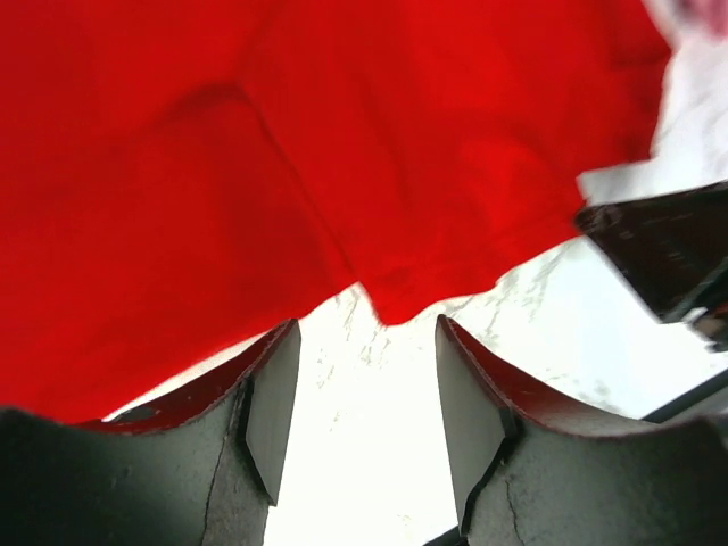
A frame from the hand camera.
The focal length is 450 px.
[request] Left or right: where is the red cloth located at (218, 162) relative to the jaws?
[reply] Should be left.
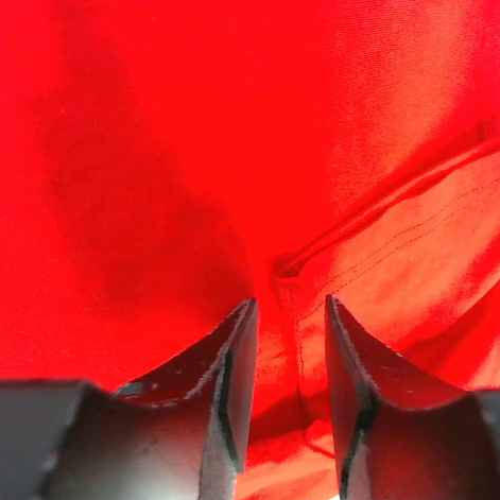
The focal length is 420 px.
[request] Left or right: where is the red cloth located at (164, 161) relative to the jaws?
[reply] Should be left.
